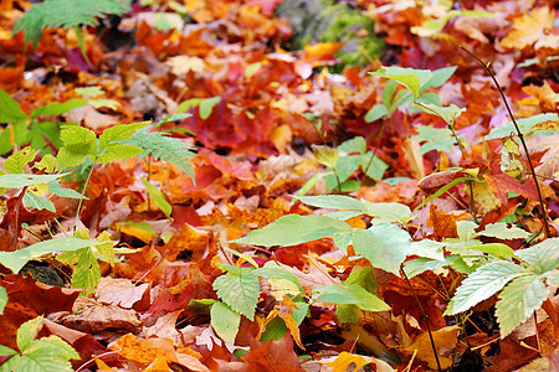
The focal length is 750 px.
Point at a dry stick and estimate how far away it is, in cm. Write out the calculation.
Position in the image: (519, 135)
Edges: (462, 46), (549, 237)
Size in the image = sqrt((549 - 462)^2 + (237 - 46)^2) = 210 px
True size: about 17.3 cm
Distance = focal length * true size / size in the image = 750 * 17.3 / 210 = 61.8 cm
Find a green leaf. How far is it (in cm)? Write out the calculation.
Position in the image: (293, 231)
Edges: (231, 241), (347, 223)
Size in the image = sqrt((347 - 231)^2 + (241 - 223)^2) = 117 px
True size: about 8.8 cm
Distance = focal length * true size / size in the image = 750 * 8.8 / 117 = 56.4 cm
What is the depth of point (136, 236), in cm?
78.8
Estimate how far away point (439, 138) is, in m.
0.826
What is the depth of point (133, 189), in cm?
86.7
